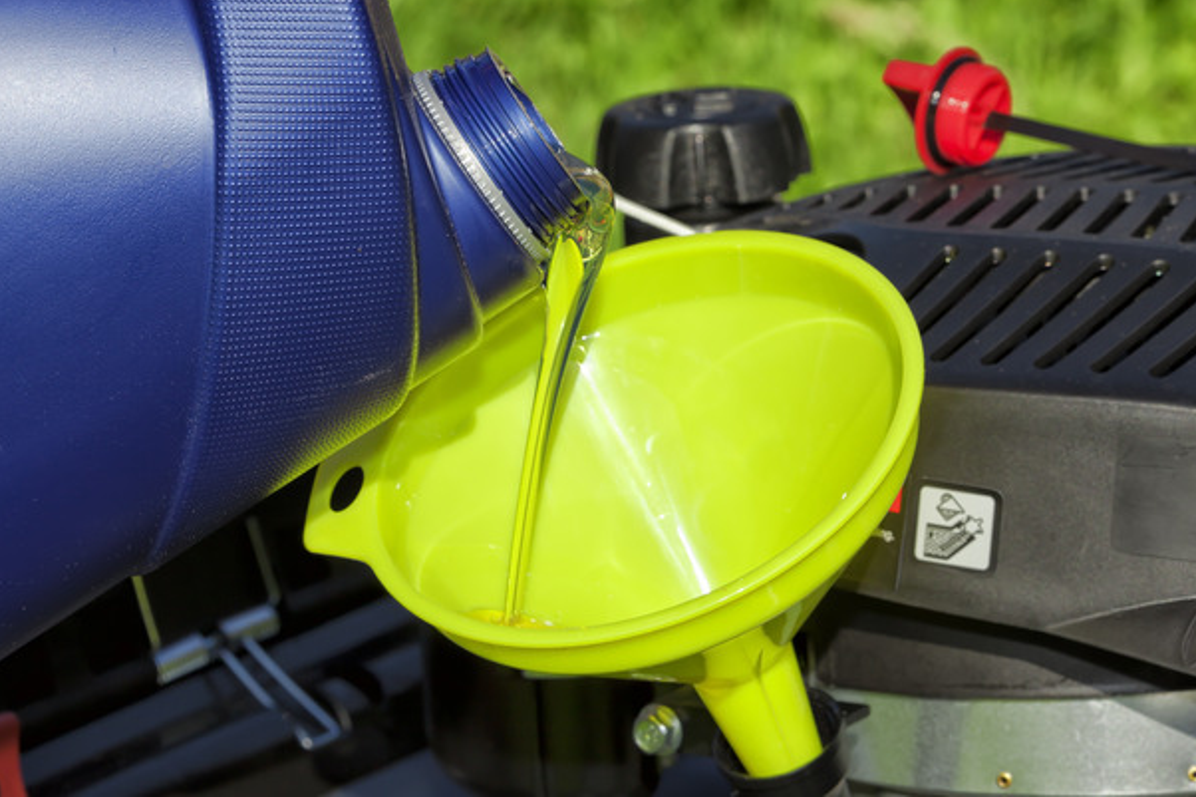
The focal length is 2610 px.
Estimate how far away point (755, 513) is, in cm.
60.9
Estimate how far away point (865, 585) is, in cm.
60.3
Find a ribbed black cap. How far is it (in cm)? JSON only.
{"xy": [704, 150], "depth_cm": 73.7}
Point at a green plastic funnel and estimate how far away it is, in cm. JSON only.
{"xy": [652, 478], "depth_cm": 61.5}
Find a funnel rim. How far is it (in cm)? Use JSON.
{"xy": [771, 565], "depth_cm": 51.8}
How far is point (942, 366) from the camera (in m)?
0.60
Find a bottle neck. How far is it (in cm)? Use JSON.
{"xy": [501, 150], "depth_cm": 53.1}
